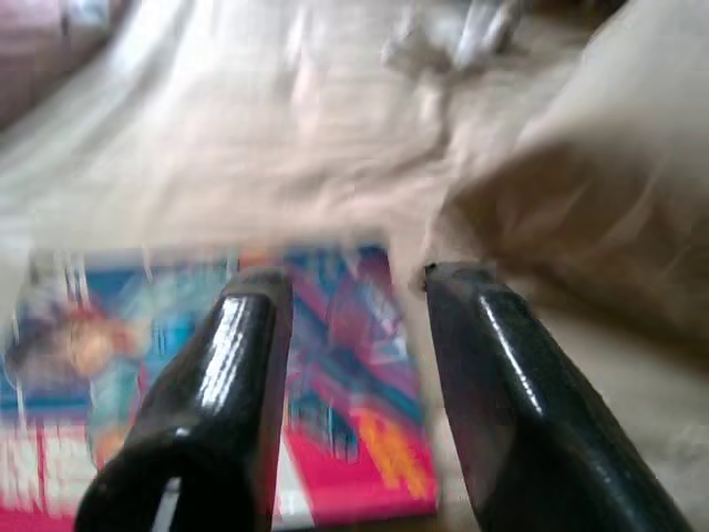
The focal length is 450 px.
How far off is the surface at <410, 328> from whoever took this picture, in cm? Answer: about 25.4 centimeters
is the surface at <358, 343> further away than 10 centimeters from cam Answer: yes
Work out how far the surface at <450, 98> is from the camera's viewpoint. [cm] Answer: about 49.8 centimeters
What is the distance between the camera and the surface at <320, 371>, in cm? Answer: about 22.3 centimeters
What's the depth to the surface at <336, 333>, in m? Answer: about 0.239 meters
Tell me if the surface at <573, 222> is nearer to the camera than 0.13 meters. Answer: no
